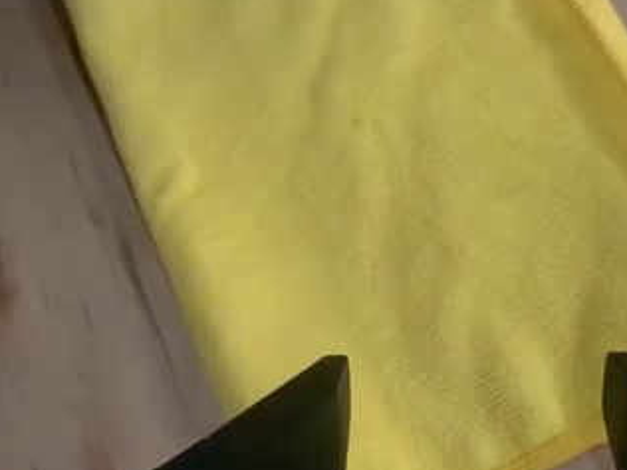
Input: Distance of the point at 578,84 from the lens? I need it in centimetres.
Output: 23.4 centimetres
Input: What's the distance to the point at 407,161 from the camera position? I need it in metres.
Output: 0.243 metres
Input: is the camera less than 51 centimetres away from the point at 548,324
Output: yes
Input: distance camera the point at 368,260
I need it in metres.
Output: 0.235 metres
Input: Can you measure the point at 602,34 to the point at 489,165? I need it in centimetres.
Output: 6.9 centimetres
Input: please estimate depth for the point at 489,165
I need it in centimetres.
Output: 23.4 centimetres
